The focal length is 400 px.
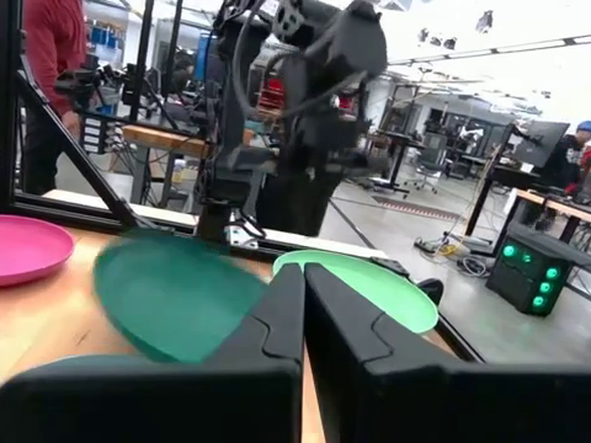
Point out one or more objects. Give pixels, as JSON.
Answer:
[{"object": "plate", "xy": [179, 295]}]

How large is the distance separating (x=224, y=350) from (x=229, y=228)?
27.15 inches

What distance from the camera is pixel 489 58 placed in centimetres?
520.2

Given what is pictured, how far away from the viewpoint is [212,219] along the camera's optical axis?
2.281 ft

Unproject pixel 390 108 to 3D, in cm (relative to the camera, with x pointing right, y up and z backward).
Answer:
(127.6, 152.7, -552.2)

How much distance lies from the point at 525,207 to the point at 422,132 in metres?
2.14

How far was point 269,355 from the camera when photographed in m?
0.06

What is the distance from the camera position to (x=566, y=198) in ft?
11.23

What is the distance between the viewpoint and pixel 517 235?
3.54 meters

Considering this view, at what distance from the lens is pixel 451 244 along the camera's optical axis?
14.339 feet

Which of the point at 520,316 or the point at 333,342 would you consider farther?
the point at 520,316

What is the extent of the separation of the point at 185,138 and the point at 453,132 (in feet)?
14.41

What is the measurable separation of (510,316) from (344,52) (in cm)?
334.2

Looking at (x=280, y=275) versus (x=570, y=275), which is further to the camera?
(x=570, y=275)

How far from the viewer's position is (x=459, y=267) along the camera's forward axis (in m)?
4.03

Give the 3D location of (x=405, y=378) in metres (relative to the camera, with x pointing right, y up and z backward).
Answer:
(0.014, -0.020, -0.051)

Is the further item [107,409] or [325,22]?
[325,22]

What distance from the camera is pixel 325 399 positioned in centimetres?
8.4
